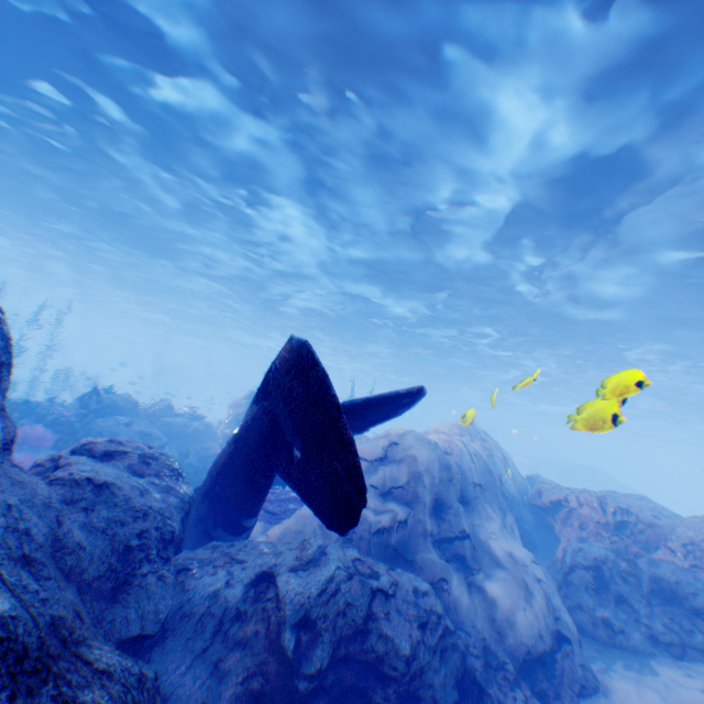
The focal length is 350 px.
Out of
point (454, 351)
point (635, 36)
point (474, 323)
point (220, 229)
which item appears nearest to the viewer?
point (635, 36)

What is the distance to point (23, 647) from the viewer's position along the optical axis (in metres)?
1.85

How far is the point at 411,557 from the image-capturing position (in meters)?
7.25

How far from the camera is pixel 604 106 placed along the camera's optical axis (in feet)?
28.9

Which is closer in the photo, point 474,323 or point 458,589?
point 458,589

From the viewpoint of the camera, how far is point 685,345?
20375 millimetres

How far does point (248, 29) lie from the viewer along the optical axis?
8867mm

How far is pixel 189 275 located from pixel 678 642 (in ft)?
97.6

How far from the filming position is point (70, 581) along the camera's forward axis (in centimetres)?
328

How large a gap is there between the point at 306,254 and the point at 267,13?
1150 centimetres

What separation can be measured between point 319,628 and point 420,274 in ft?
55.3

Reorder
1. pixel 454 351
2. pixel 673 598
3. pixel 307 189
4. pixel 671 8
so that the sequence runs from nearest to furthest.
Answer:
pixel 671 8
pixel 673 598
pixel 307 189
pixel 454 351

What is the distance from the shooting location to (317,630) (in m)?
4.60

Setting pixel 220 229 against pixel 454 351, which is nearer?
pixel 220 229

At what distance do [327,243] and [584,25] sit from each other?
40.5 feet

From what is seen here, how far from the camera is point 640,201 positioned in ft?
37.3

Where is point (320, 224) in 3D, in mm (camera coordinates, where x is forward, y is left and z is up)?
(16516, 1471, 5961)

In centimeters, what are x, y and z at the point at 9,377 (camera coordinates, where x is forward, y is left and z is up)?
(443, 432, -33)

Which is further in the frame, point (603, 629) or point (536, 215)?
point (536, 215)

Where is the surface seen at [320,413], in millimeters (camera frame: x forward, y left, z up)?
(3207, 286, -556)

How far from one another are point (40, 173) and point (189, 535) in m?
20.3

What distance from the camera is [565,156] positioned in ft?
34.1

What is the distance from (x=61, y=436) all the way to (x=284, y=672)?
11669 mm
